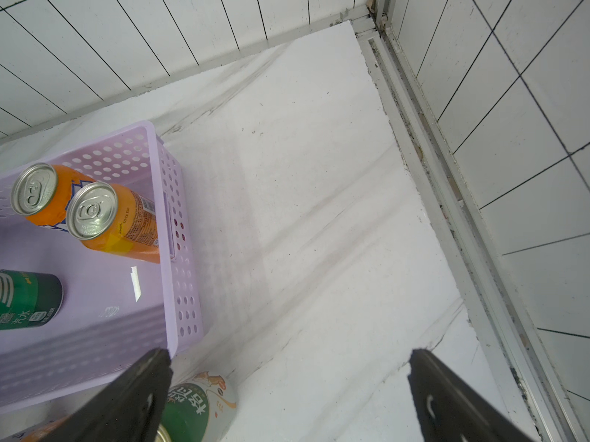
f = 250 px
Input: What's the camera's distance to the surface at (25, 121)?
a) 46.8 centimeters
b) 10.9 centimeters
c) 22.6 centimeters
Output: a) 46.8 centimeters
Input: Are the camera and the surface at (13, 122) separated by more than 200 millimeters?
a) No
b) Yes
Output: b) Yes
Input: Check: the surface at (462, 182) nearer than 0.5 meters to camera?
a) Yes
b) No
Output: a) Yes
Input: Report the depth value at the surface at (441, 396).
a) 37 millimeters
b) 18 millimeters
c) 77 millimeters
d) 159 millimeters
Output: c) 77 millimeters
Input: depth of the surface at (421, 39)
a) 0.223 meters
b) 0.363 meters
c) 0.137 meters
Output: b) 0.363 meters
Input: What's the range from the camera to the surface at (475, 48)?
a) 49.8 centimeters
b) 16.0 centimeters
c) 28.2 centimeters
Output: c) 28.2 centimeters
